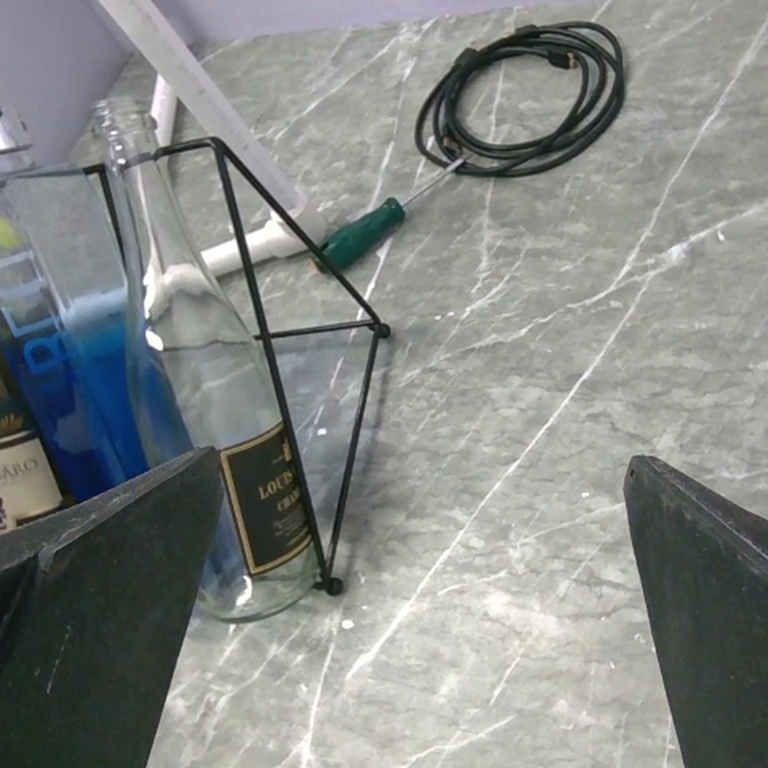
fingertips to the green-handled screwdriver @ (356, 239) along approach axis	37.4 cm
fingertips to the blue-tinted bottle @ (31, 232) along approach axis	22.8 cm
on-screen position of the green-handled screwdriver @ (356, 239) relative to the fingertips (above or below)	above
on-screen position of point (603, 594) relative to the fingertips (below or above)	below
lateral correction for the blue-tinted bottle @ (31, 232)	22.7 cm left
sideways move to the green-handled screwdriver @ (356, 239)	7.0 cm left
